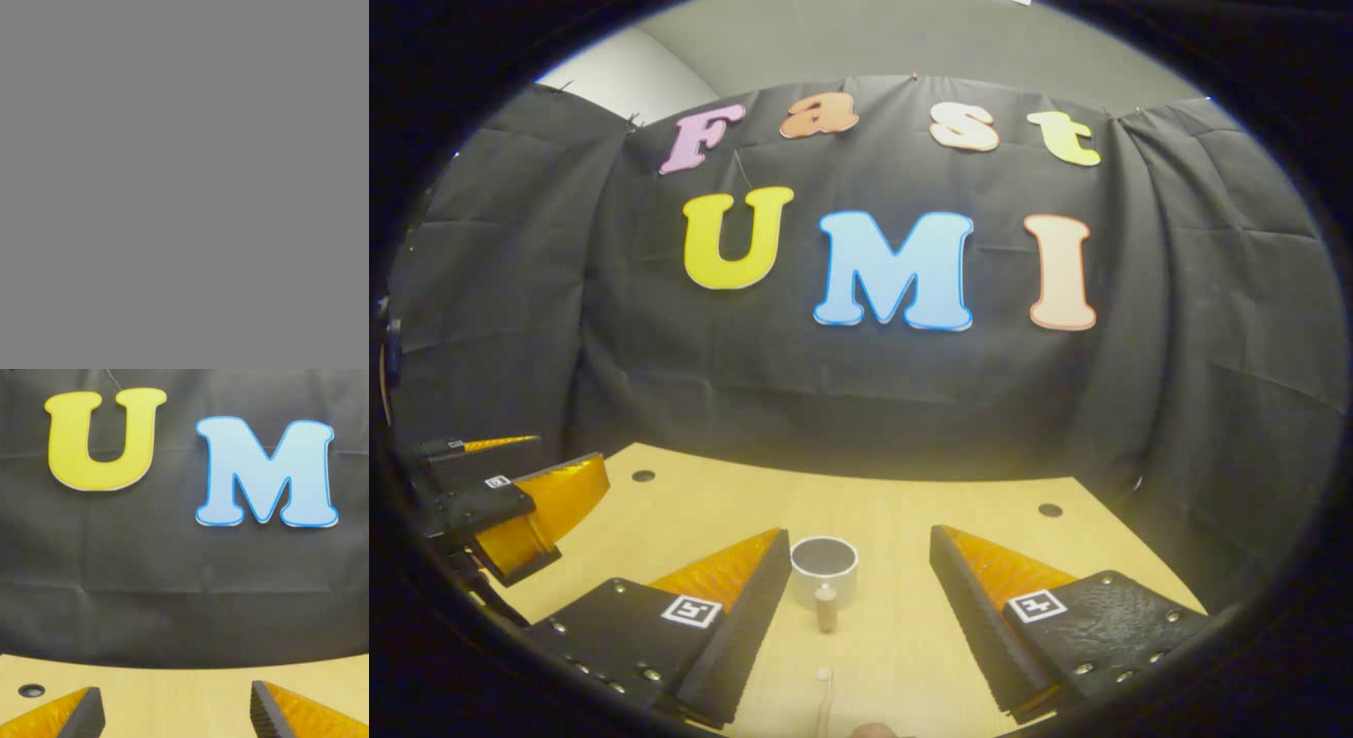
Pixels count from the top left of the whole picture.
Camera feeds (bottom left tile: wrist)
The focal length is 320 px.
In this photo, of the desk at column 178, row 705 and pixel column 5, row 646, the one closer to the camera is the desk at column 178, row 705.
The picture puts pixel column 328, row 421 at a depth of 31.9 in.
From where the picture was taken, pixel column 171, row 610 is about 33.2 in away.
From where the picture was taken, pixel column 247, row 437 is about 31.3 in away.
A string stretched from pixel column 171, row 610 to the desk at column 178, row 705 would measure 13.0 in.
Pixel column 51, row 616 appears at a camera distance of 32.9 in.
The distance from the camera to pixel column 145, row 479 is 31.9 in.
